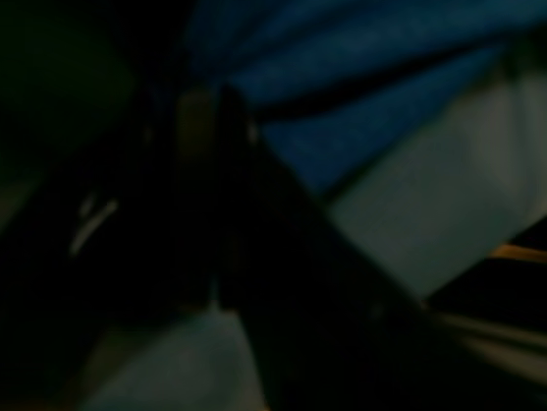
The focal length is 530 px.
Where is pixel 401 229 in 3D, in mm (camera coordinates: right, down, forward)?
(48, 9, 221)

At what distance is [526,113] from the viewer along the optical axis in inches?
10.73

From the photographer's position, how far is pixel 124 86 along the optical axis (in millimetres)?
144

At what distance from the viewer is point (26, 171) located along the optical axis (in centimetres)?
12.9

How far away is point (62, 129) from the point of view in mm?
134

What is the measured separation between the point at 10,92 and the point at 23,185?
24 millimetres

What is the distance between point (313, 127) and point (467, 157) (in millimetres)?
107

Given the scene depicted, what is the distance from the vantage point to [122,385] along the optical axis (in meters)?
0.149

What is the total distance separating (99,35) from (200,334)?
92 mm

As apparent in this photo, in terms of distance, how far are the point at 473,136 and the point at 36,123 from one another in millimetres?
189

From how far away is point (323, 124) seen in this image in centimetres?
16.8

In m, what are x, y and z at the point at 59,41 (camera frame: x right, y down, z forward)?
(-0.057, -0.043, 0.132)

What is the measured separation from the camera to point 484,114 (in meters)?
0.254

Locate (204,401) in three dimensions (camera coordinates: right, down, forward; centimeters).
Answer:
(-2.2, 5.9, 16.5)

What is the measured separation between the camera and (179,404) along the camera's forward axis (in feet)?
0.526

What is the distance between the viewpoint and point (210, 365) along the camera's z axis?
0.166 metres
